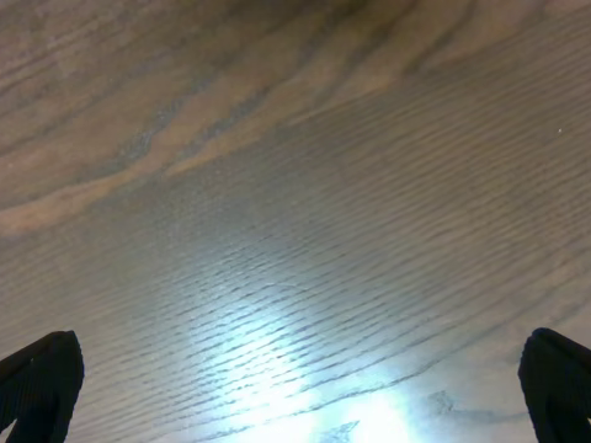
camera to pixel 517,143 distance pls
[cm] Leave out the unit.
21.4

Is pixel 216,388 nearer to the camera than pixel 31,404, or the other way round?
pixel 31,404

Is it more than 30 cm from the camera to pixel 132,43? (Y/N)
N

